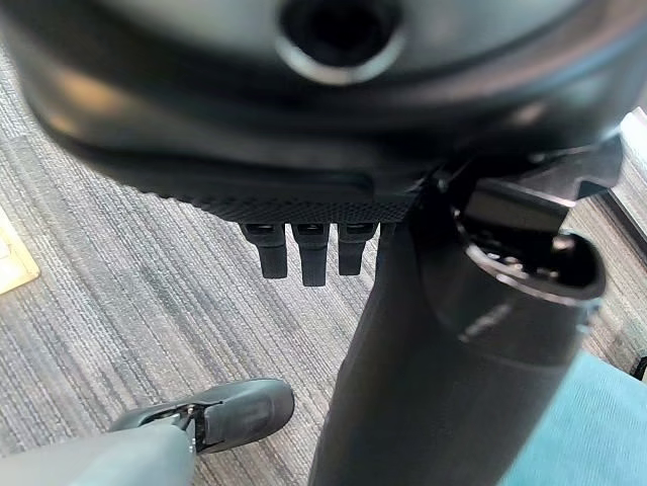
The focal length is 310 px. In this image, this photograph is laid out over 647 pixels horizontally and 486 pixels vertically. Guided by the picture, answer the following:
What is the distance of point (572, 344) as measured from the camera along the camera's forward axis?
0.212 ft

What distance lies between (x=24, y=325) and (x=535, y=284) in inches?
23.93

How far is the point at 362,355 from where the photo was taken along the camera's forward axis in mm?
92

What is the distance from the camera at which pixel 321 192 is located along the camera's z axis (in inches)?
2.64

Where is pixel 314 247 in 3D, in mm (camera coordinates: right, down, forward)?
(-11, -3, 147)

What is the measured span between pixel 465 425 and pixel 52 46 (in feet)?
0.36

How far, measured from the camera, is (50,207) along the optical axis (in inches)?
18.21

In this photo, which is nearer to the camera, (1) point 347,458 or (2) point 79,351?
(1) point 347,458

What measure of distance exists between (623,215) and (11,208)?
4.337ft

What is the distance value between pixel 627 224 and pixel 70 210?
1254 mm

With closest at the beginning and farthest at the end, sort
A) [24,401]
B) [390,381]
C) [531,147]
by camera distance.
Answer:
[531,147], [390,381], [24,401]

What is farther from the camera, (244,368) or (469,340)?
(244,368)

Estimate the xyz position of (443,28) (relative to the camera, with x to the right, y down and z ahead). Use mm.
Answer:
(15, -33, 45)

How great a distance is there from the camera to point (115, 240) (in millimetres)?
478

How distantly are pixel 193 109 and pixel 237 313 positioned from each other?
19.02 inches

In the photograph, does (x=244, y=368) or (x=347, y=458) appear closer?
(x=347, y=458)

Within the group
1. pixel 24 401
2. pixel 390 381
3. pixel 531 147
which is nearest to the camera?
pixel 531 147

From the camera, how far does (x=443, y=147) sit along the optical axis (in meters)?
0.06

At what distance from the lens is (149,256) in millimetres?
485

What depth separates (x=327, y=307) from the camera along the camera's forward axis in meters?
0.54

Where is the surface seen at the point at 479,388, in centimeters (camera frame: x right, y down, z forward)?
(3.3, 3.1, 7.1)

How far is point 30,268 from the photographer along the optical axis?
441mm
